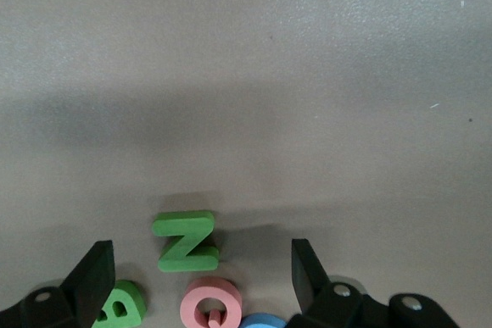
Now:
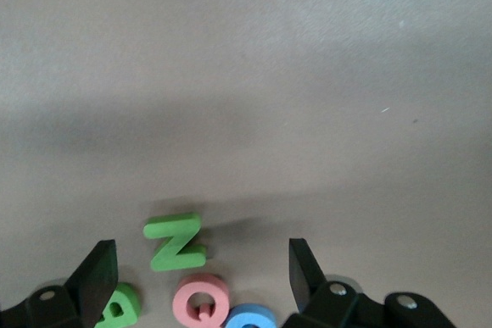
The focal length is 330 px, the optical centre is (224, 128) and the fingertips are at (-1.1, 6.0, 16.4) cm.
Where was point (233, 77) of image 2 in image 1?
[259, 61]
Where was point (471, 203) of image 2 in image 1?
out of view
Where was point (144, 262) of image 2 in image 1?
[152, 261]
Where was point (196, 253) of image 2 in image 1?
[208, 255]
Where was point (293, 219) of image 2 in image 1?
[319, 224]
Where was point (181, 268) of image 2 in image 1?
[191, 270]
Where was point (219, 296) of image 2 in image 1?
[230, 303]
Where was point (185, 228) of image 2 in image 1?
[197, 227]
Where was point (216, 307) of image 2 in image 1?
[227, 314]
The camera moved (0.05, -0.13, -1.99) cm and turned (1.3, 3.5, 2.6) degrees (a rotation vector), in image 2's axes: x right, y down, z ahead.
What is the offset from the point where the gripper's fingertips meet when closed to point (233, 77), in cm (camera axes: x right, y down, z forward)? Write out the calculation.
Same point in image 1: (259, 61)
Lens distortion: small
Corrected for the turn = (259, 61) rotated by (-1.3, -3.5, -2.6) degrees = (236, 68)
Shift in y = 68 - 77 = -9 px, too small to triangulate
Estimated depth ≈ 17.5 cm
Right of the camera = (x - centre x) * depth / focal length = (233 - 224) * 17.5 / 330 = 0.5 cm
Down from the camera = (y - centre y) * depth / focal length = (77 - 128) * 17.5 / 330 = -2.7 cm
Offset = (right, down, depth) - fingertips = (0.5, -2.7, 17.5) - (-1.1, 6.0, 16.4) = (1.6, -8.7, 1.1) cm
Between the fingers? no
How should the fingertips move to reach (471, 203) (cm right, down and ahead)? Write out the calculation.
Same point in image 1: out of view, so can't triangulate
Estimated depth ≈ 18.5 cm
Right of the camera ≈ 14.1 cm
Down from the camera ≈ 4.3 cm
Offset = (right, down, depth) - fingertips = (14.1, 4.3, 18.5) - (-1.1, 6.0, 16.4) = (15.2, -1.7, 2.1) cm
Between the fingers? no
